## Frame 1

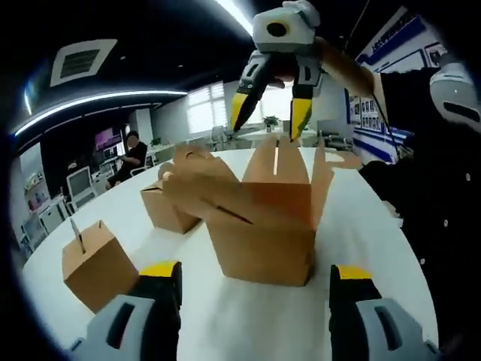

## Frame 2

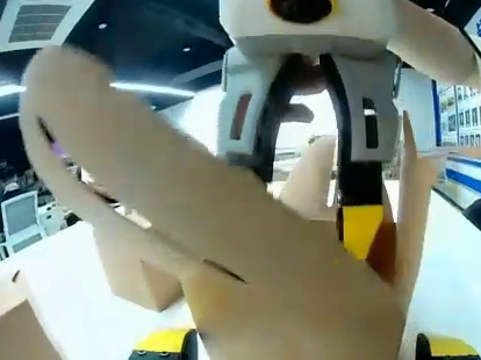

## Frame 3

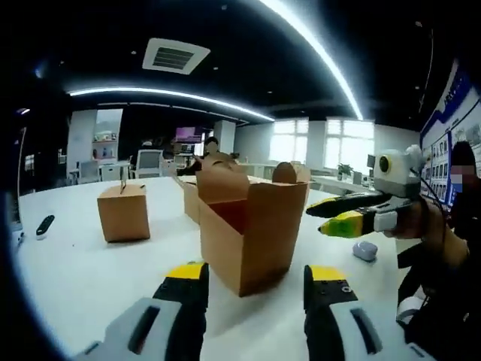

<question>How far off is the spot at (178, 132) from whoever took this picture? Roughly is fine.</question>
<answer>Around 292 centimeters.</answer>
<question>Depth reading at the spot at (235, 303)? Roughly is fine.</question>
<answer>Around 14 centimeters.</answer>
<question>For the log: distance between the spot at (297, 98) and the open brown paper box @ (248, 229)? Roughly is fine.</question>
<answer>Around 415 centimeters.</answer>
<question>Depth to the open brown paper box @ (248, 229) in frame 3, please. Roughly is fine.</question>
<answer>Around 14 centimeters.</answer>
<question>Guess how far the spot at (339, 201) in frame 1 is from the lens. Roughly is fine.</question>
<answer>Around 29 centimeters.</answer>
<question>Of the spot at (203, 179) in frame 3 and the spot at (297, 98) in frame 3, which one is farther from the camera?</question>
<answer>The spot at (297, 98) in frame 3.</answer>
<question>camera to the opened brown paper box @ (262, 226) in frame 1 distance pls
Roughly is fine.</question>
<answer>Around 12 centimeters.</answer>
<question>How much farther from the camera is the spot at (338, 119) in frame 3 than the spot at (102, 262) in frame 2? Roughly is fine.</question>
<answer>361 centimeters.</answer>
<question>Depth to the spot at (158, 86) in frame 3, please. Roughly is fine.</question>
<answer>Around 254 centimeters.</answer>
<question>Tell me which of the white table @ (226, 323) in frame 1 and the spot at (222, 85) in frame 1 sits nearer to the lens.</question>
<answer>The white table @ (226, 323) in frame 1.</answer>
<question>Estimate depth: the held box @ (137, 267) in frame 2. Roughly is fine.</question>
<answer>Around 20 centimeters.</answer>
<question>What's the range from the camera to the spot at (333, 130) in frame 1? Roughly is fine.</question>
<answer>Around 333 centimeters.</answer>
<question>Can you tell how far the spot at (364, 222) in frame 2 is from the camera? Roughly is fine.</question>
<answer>Around 9 centimeters.</answer>
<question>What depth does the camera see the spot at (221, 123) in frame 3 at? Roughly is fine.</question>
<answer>Around 586 centimeters.</answer>
